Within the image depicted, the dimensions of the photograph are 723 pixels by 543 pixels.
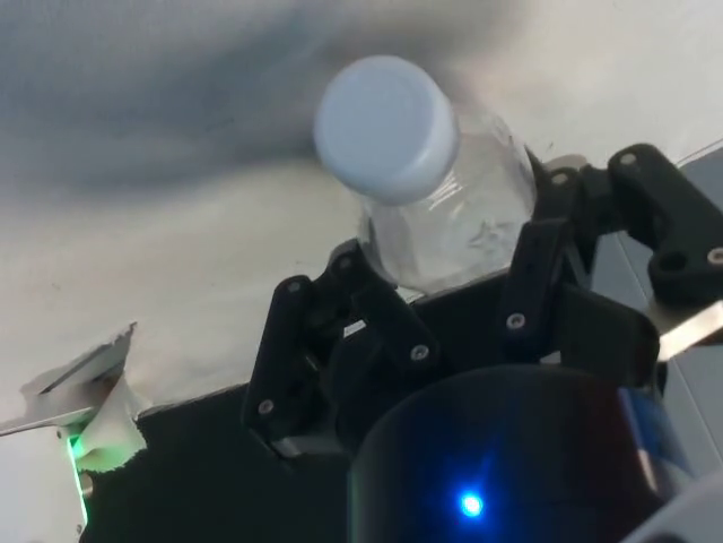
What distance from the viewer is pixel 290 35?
6.91 inches

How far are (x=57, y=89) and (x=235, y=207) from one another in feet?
0.403

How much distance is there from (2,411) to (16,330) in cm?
14.0

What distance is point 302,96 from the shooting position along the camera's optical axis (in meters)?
0.210

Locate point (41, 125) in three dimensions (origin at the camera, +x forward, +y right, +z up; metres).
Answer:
(0.173, -0.080, 0.039)

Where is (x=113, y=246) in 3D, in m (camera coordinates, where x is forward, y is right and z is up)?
(0.273, -0.099, 0.015)

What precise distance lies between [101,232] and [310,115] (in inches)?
3.61

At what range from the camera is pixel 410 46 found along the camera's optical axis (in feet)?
0.675

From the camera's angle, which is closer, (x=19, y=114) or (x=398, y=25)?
(x=19, y=114)

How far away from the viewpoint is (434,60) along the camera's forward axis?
220 millimetres

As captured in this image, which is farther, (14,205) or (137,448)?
(137,448)

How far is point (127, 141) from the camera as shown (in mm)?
197

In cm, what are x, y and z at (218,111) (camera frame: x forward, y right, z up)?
(19.9, -4.2, 5.0)

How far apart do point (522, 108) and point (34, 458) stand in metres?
0.435

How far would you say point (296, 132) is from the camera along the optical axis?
234mm

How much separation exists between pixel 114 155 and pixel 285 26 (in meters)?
0.067

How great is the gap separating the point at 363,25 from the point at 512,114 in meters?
0.132

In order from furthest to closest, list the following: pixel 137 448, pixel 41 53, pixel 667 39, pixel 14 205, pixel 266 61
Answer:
pixel 137 448 → pixel 667 39 → pixel 14 205 → pixel 266 61 → pixel 41 53

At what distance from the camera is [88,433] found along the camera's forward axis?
22.28 inches

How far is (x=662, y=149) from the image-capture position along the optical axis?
498mm

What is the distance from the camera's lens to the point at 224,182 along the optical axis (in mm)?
251

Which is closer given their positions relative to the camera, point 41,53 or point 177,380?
point 41,53

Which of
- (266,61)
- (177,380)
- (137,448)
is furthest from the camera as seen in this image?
(177,380)
